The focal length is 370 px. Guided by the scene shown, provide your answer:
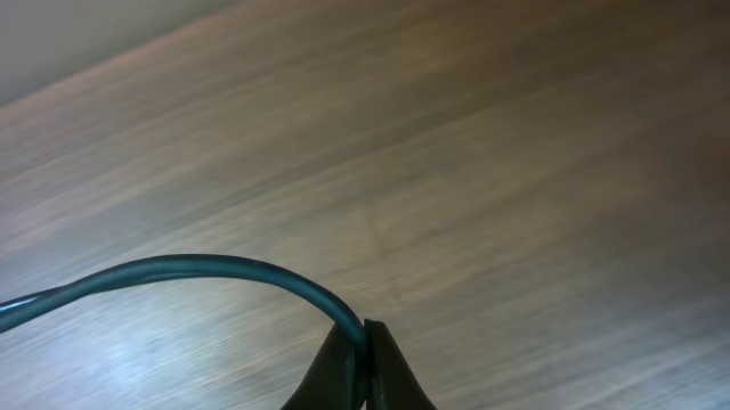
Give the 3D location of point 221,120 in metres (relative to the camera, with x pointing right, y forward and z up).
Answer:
(-0.146, 0.388, 0.088)

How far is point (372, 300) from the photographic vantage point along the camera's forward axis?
32.4 centimetres

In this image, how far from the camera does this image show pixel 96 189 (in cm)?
38.2

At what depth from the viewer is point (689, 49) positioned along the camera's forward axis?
354mm

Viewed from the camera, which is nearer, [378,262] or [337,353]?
[337,353]

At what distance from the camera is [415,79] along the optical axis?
14.81 inches

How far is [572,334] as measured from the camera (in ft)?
0.985

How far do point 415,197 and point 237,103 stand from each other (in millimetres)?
213

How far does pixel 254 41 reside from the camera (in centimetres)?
40.9

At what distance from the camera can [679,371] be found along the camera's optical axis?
0.937 feet

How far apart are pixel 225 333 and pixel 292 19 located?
0.336 meters

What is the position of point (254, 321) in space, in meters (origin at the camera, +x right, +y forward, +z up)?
(-0.095, 0.330, -0.105)

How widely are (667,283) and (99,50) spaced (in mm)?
617

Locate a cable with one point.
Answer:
(207,270)

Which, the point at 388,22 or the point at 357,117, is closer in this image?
the point at 357,117

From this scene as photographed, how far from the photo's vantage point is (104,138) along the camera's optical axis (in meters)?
0.397

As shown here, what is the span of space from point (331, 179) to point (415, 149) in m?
0.086
